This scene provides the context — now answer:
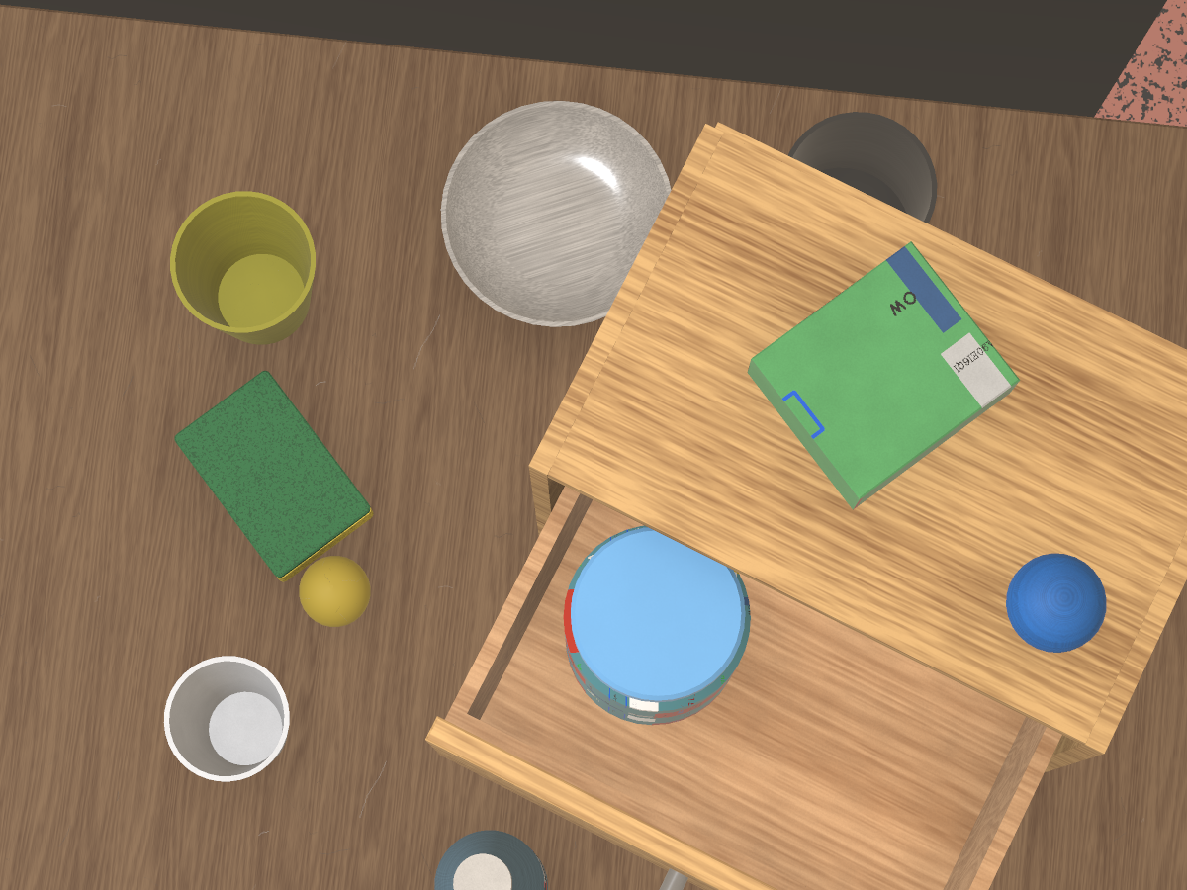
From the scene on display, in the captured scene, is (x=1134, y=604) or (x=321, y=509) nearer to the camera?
(x=1134, y=604)

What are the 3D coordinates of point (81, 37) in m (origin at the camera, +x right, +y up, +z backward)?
(-0.323, 0.257, -1.712)

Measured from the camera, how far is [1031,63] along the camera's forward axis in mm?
2325

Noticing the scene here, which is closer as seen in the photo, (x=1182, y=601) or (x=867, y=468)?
(x=867, y=468)

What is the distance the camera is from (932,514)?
4.076 feet

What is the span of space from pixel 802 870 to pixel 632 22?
1.142 metres

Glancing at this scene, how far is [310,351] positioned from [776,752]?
0.469 metres

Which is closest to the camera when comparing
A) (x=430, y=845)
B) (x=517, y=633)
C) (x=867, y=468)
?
(x=867, y=468)

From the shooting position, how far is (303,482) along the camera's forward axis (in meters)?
1.636

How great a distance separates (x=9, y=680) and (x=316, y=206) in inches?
13.64

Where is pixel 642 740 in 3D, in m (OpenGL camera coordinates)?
(0.024, -0.147, -1.356)

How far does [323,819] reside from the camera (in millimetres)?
1629

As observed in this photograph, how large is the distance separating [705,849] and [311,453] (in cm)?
48.3

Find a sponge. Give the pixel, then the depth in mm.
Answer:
(274,476), 1637 mm

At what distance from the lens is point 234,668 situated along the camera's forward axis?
62.04 inches

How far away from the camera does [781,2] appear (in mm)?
2240

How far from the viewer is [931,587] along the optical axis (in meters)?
1.237

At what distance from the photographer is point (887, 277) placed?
4.026 ft
